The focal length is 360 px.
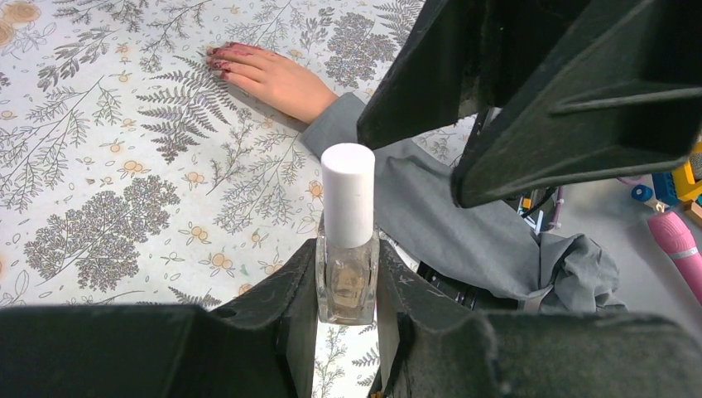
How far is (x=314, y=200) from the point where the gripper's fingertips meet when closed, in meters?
0.267

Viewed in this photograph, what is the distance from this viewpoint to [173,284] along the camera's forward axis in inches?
13.03

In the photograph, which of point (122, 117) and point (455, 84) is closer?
point (455, 84)

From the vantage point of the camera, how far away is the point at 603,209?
577 mm

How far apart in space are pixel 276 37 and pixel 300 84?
122mm

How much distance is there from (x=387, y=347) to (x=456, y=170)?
0.166 feet

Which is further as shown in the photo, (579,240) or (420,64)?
(579,240)

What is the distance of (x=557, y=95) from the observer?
9.3cm

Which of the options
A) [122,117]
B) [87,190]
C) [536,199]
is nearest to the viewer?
[87,190]

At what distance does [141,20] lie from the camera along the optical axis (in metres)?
0.425

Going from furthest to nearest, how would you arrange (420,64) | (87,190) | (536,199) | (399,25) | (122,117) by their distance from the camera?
(399,25) → (536,199) → (122,117) → (87,190) → (420,64)

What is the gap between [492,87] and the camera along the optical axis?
16.3 centimetres

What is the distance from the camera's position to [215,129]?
15.90 inches

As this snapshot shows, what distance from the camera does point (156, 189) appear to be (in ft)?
1.174

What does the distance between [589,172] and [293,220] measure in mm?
319

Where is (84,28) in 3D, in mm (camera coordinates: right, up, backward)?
(-302, 196, -397)

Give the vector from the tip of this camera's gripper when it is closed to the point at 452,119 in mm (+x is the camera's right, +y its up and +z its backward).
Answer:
(46, 55, -8)

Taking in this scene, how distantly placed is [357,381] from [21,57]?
47.5cm

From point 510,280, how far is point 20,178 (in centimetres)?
49.7

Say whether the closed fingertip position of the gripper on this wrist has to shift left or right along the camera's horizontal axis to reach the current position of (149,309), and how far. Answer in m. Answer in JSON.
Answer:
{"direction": "left", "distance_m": 0.018}

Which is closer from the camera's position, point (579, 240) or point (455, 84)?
point (455, 84)

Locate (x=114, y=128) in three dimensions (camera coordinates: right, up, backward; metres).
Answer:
(-0.247, 0.077, -0.366)

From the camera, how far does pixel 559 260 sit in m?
0.385

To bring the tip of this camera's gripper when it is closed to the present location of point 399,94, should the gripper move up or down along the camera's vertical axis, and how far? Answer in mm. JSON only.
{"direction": "up", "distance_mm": 61}

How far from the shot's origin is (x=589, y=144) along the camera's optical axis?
0.362 feet

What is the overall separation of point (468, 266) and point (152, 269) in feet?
1.060

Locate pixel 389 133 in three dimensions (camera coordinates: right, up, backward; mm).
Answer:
(15, 28, -143)
